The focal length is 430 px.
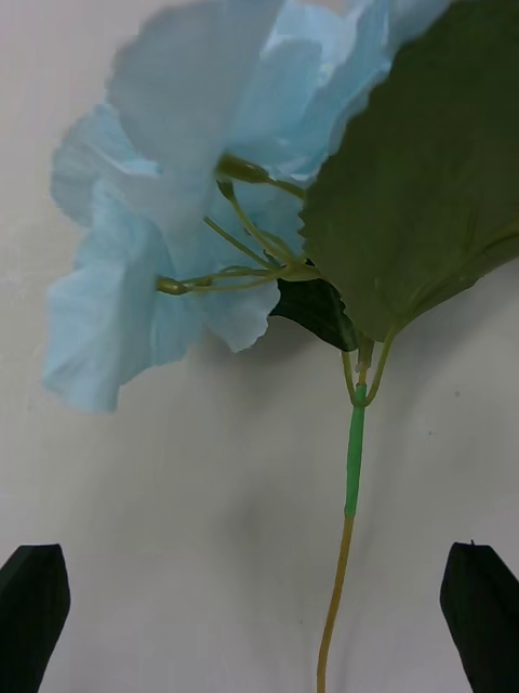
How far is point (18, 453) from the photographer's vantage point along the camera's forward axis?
0.580 ft

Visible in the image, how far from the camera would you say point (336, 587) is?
176 millimetres

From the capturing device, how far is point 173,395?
17.9 centimetres

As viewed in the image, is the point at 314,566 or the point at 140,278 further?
the point at 314,566

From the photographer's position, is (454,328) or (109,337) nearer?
(109,337)

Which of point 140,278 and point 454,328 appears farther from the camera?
point 454,328

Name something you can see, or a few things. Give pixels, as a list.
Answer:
- big leaf [434, 196]

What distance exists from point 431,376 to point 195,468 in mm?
108

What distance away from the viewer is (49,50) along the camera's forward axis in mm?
184

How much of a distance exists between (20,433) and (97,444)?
0.109 feet

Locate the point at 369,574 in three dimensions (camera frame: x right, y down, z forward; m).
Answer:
(0.047, 0.096, 0.176)

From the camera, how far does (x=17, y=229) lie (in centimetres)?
18.1

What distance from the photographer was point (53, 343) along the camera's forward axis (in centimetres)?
10.0

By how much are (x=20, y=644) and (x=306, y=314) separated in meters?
0.110

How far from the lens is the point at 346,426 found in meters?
0.179

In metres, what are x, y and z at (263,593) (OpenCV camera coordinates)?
(0.003, 0.103, 0.176)

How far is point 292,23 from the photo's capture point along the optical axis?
118mm

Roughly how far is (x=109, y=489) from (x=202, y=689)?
91 mm
